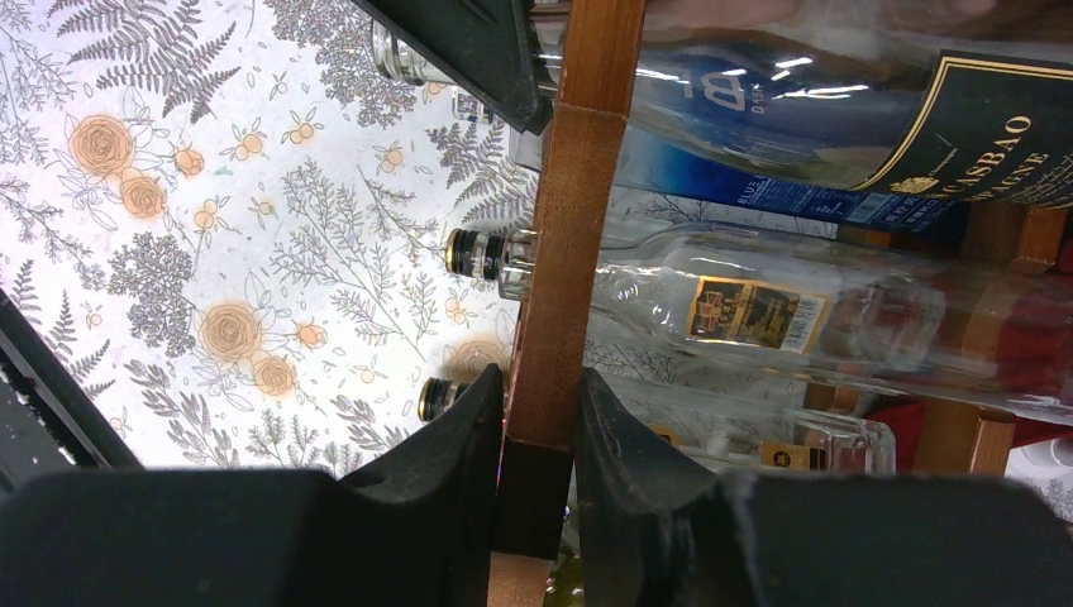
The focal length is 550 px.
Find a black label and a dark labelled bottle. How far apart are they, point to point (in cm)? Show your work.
Black label: at (985, 151), depth: about 19.5 cm
Dark labelled bottle: at (885, 321), depth: about 24.2 cm
Gap across the image: about 6.3 cm
Depth gap = 24.2 - 19.5 = 4.7 cm
Total distance = sqrt(gap across the image^2 + depth gap^2) = sqrt(6.3^2 + 4.7^2) = 7.9 cm
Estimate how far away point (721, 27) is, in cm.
20.0
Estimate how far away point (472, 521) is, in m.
0.098
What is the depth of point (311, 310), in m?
0.375
